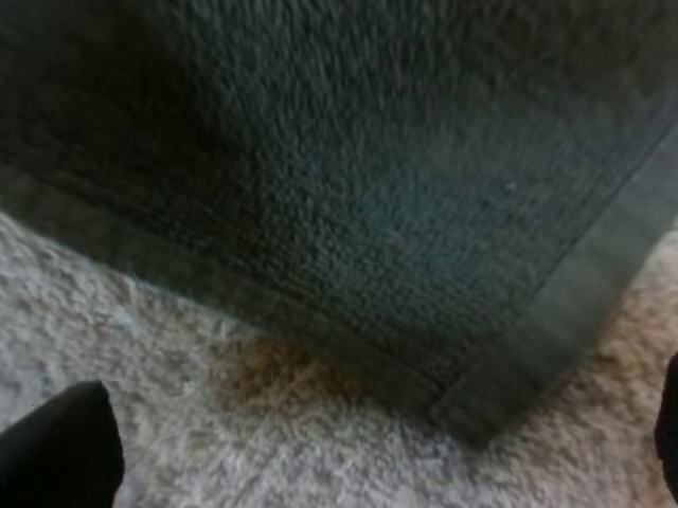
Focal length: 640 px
1. What distance separates point [516, 434] from the camera? (in inches) Roughly is fine.
about 5 in
2. What's the camera depth reading for point [593, 452]? (in inches) Roughly is fine.
about 5 in
3. How far away from the viewer does point [621, 474] sit? (in inches) Roughly is fine.
about 5 in
4. Given 4 in, is point [245, 370] nearer the camera than that? Yes or no?
no
5. Estimate the distance that separates point [516, 434] and point [643, 421]. (in inches) Roughly is fine.
about 1 in
6. please estimate depth for point [643, 421]
(in inches) Roughly is fine.
about 5 in
7. Give the depth of point [638, 384] relative to the camera. (in inches) Roughly is fine.
about 5 in
